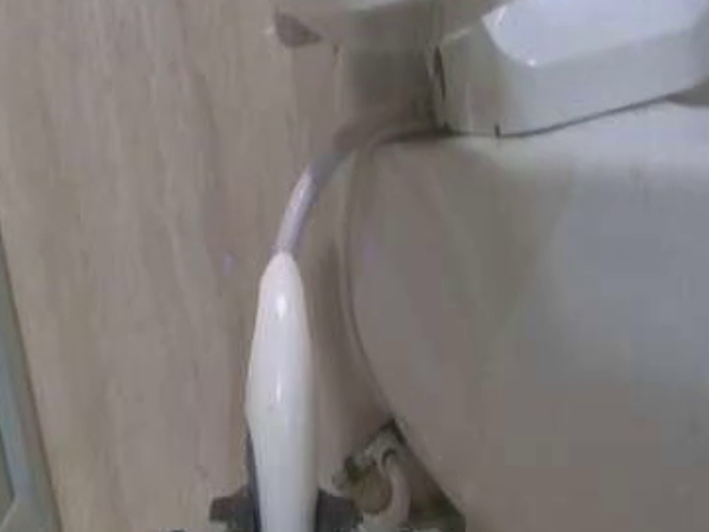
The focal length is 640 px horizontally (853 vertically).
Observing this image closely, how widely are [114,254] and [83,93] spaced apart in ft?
0.395

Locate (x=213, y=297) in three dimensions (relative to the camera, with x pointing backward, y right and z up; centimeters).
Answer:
(-62.5, -14.4, -2.5)

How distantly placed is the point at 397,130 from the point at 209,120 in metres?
0.267

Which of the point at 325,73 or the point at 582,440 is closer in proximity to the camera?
the point at 582,440

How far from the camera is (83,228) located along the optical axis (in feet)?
1.954

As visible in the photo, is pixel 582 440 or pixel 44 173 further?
pixel 44 173

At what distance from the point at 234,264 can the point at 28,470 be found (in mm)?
262

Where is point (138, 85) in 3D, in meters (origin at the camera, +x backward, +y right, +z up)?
(-0.600, -0.211, 0.131)

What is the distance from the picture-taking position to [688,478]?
9.03 inches

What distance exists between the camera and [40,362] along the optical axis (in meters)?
0.592

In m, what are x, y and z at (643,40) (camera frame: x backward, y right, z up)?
(-0.275, 0.112, 0.066)

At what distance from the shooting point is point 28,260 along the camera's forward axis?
0.587 metres

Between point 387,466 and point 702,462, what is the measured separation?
468 millimetres

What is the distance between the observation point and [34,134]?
0.583 meters

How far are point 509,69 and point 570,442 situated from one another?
0.120 m

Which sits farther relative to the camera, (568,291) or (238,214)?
(238,214)

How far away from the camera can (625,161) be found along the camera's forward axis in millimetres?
218

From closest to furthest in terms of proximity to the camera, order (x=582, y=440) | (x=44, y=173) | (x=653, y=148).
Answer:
(x=653, y=148) < (x=582, y=440) < (x=44, y=173)

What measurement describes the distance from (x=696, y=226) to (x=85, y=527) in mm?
591

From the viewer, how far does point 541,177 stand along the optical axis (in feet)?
0.836

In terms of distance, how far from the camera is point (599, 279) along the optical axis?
23.9cm

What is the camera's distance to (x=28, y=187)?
23.00 inches

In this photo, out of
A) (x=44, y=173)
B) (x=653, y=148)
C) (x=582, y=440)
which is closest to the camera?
(x=653, y=148)
